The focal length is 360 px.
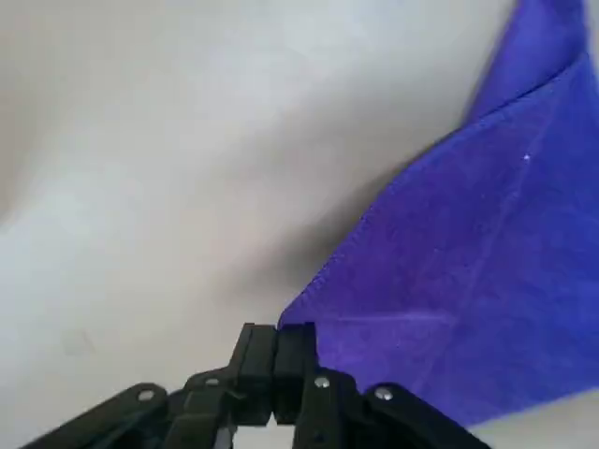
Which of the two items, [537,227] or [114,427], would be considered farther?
[537,227]

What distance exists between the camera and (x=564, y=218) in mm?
223

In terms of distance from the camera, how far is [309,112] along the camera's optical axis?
0.707 ft

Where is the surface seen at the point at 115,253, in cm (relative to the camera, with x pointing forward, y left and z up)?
(26.6, 13.8, -1.9)

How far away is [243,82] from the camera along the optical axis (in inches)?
8.40

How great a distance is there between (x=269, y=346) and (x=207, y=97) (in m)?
0.159

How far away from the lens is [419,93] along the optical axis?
0.205 meters

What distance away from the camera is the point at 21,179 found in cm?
25.2

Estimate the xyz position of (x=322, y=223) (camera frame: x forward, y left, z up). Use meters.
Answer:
(0.240, -0.013, 0.004)

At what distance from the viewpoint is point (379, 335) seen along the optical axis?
258 millimetres

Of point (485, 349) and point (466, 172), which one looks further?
point (485, 349)

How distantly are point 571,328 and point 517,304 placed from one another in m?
0.042

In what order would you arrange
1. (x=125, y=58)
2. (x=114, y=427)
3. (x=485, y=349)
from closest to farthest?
(x=114, y=427), (x=125, y=58), (x=485, y=349)

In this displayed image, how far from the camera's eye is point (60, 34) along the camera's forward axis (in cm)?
21.4

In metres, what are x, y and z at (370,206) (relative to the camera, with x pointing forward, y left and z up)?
(0.232, -0.043, 0.014)

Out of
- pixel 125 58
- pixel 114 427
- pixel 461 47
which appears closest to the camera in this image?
pixel 114 427

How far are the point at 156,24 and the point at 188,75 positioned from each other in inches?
1.24

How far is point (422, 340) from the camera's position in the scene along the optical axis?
0.261 meters

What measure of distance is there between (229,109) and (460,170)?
144 millimetres

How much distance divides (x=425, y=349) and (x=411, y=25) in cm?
21.2

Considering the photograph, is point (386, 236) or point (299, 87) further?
point (386, 236)

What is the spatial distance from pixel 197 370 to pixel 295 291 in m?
0.115

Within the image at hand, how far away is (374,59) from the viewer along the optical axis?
20.1cm
